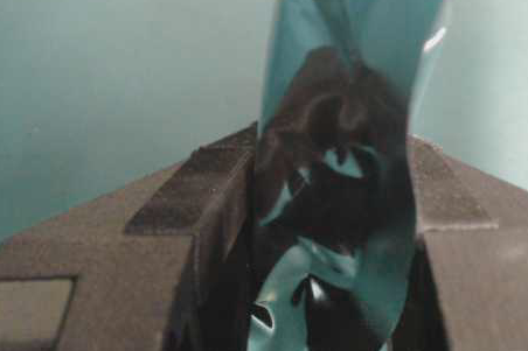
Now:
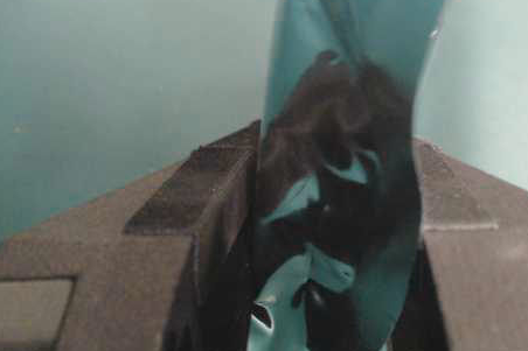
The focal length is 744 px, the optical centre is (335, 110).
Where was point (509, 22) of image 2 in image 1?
[524, 24]
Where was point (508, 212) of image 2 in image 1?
on the gripper
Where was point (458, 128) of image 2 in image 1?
[473, 131]
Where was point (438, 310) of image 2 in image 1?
on the gripper
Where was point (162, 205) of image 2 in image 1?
on the gripper
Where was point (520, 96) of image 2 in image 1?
out of view
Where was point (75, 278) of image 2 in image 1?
on the gripper
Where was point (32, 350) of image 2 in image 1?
on the gripper
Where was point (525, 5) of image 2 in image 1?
out of view
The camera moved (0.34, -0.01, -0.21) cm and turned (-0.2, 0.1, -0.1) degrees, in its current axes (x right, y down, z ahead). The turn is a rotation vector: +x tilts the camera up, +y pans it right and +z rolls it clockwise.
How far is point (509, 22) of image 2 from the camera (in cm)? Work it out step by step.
In image 1: (524, 24)
Lens distortion: small
With the camera's turn undone = (524, 24) rotated by (0.2, -0.1, 0.1) degrees = (523, 22)
Shift in x = 523 − 509 = 14 px
Pixels from centre = 523 − 335 = 188 px
Depth = (focal length × move right − pixels from centre × move ahead) ÷ shift = (744 × 0.34 − 188 × (-0.21)) ÷ 14 = (252.96 − (-39.48)) ÷ 14 = 292.44 ÷ 14 = 20.9 cm
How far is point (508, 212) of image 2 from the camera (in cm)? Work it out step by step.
In image 1: it moves with the camera, so can't triangulate
Depth ≈ 9.7 cm
